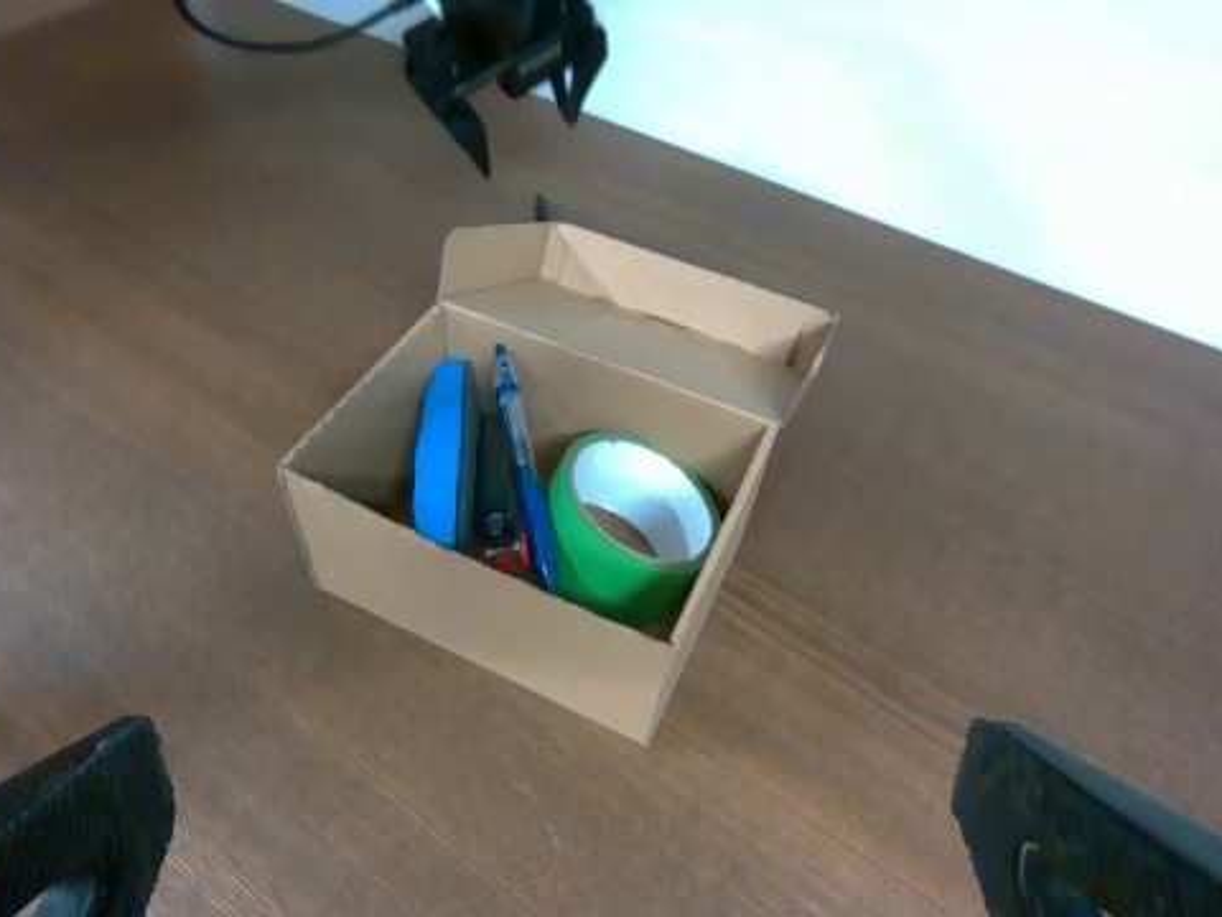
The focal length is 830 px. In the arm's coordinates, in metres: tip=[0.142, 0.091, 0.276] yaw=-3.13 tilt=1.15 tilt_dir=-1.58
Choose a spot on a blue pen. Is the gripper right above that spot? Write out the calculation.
Blue pen: at (510, 419)
Spot straight below the gripper: below the image
Gap right in the image ≈ -0.024 m
Gap up in the image ≈ 0.256 m
Image right, in the arm's axes = (cos(yaw), sin(yaw)) = (cos(-3.13), sin(-3.13)) = (-1.000, -0.012)
Image up, in the arm's axes = (-sin(yaw), cos(yaw)) = (0.012, -1.000)
Move = gap right * image right + gap up * image up = -0.024 * (-1.000, -0.012) + 0.256 * (0.012, -1.000) = (0.027, -0.256) m
New position = tip + move = (0.142, 0.091) + (0.027, -0.256) = (0.169, -0.165) m
Length of the move = sqrt(0.027^2 + (-0.256)^2) = 0.257 m
Lined up (within 0.02 m)? 0.257 >= 0.02, so no
